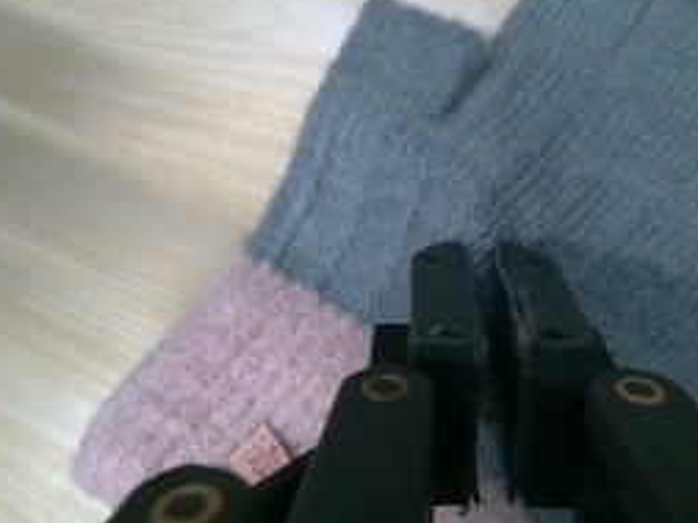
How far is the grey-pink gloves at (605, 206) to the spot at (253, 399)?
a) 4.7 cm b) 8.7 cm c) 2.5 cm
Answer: b
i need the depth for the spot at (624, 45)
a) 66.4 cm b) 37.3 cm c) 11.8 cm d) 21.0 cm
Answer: c
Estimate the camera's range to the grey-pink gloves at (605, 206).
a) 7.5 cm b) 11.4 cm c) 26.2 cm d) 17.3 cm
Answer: b
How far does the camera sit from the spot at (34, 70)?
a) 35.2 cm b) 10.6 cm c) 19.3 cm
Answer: c
